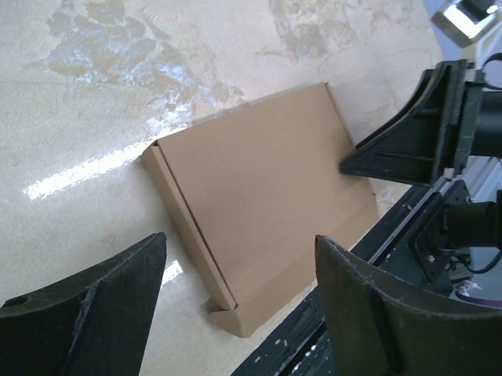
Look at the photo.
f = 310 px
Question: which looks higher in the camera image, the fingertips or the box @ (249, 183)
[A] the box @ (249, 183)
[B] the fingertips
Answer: A

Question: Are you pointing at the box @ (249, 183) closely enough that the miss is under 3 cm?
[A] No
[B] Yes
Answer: A

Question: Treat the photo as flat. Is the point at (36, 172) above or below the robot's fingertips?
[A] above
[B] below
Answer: A

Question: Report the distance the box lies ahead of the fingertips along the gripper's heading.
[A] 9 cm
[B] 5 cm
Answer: A

